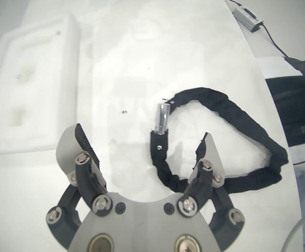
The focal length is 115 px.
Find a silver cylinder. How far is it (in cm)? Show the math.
Position in the image: (163, 116)
Endpoints: (159, 134), (165, 102)
Size in pixels = √((165 − 159)² + (134 − 102)²) = 33 px
Physical size ≈ 5.1 cm
Distance = focal length × physical size / size in pixels = 115 × 5.1 / 33 = 17.8 cm
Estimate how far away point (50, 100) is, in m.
0.19
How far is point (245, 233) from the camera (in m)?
0.16
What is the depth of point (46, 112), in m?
0.19
